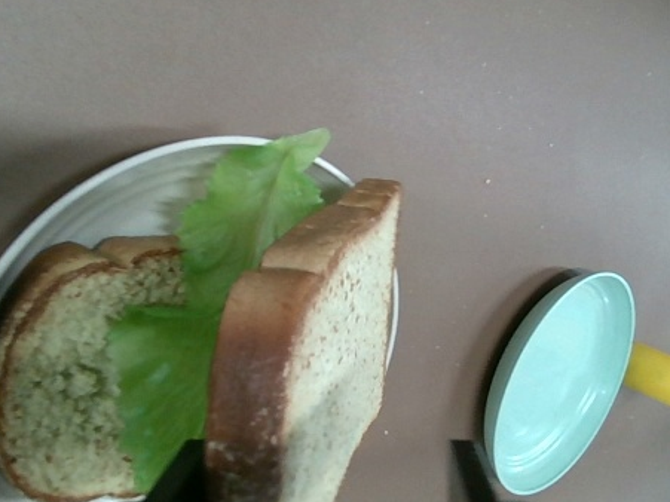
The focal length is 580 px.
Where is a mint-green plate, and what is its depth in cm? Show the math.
Position in the image: (562, 367)
Endpoints: (505, 484), (610, 273)
Apparent size = sqrt((610 - 505)^2 + (484 - 273)^2) = 236 px
True size ≈ 19.6 cm
Distance from the camera = focal length * true size / apparent size = 580 * 19.6 / 236 = 48.2 cm
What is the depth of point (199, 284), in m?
0.228
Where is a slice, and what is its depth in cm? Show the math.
Position in the image: (51, 415)
Endpoints: (43, 501), (107, 240)
Apparent size = sqrt((107 - 43)^2 + (501 - 240)^2) = 269 px
True size ≈ 10.1 cm
Distance from the camera = focal length * true size / apparent size = 580 * 10.1 / 269 = 21.8 cm
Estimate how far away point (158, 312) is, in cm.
22.2
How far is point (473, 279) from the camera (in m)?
0.397
